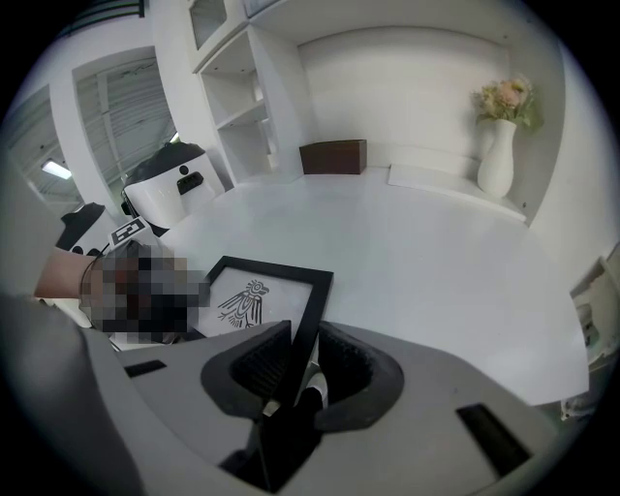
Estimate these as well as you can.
**Question:** Depth reading at the point at (342, 229)? A rough figure will do.
**Answer:** 0.22 meters.

**Question:** Need the farther of the point at (217, 292) and the point at (292, 150) from the camera.
**Answer:** The point at (292, 150).

**Question:** Estimate the real-world distance between the point at (342, 229) and the point at (332, 161). A rough figure will do.
**Answer:** 0.31 meters.

**Question:** Which of the point at (321, 186) and the point at (380, 288) is at the front, depth-wise?
**Answer:** The point at (380, 288).

**Question:** What is the distance between the camera and the point at (400, 179)? A rough figure will do.
**Answer:** 0.31 meters.

**Question:** I'd like the distance from the camera to the point at (332, 161). A rough figure will do.
**Answer:** 0.41 meters.

